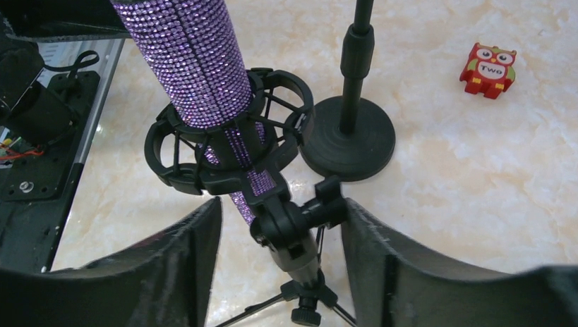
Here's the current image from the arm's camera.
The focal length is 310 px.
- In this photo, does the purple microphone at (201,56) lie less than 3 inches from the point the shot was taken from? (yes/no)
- no
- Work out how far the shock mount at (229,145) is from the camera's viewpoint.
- 5.9 inches
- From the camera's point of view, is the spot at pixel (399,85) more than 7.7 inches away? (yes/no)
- yes
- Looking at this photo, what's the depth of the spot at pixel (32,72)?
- 12.5 inches
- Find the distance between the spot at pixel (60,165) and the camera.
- 14.4 inches
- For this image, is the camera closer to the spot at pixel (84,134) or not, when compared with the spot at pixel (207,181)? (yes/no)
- no
